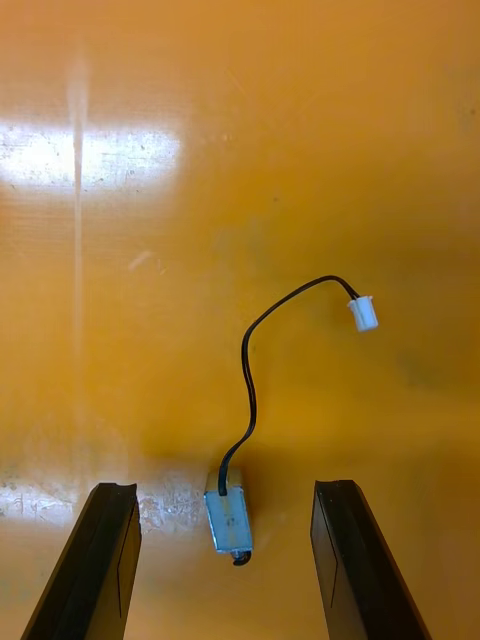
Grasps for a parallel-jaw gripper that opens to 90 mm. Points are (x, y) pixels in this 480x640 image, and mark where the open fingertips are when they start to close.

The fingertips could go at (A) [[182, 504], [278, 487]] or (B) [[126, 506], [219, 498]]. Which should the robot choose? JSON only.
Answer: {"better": "A", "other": "finger_hits_object"}

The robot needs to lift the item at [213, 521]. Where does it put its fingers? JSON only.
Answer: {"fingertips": [[171, 498], [289, 492]]}

